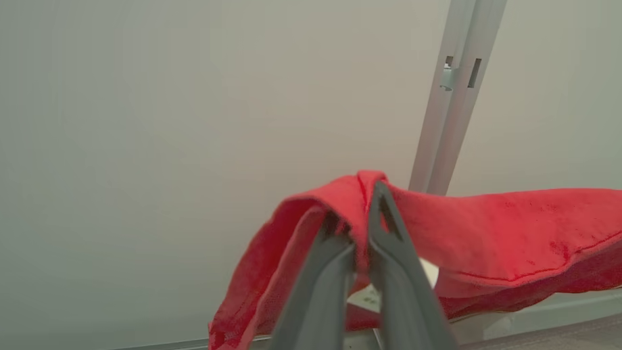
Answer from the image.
From the look of it, pixel (31,39) is 9.1 in from the camera.
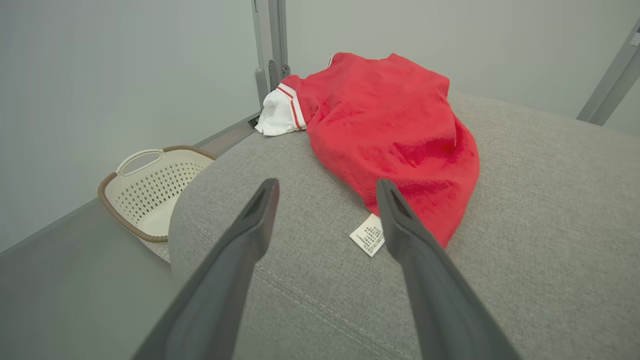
From the look of it, pixel (336,22) is 27.4 in from the camera.
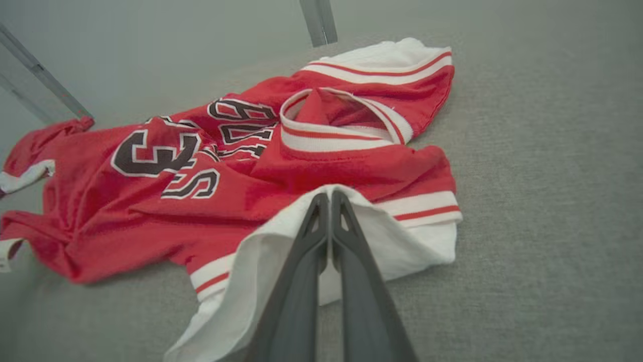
From the look of it, the garment at pixel (200,175) is 6.9 in from the camera.
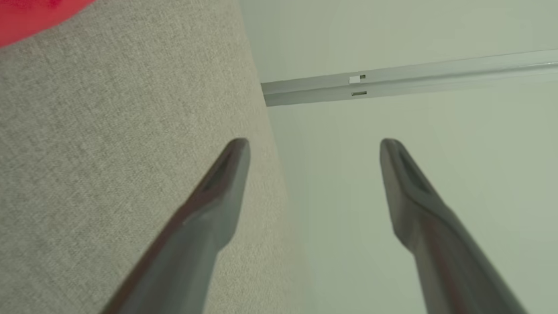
From the look of it, pixel (479,147) is 27.5 in from the camera.
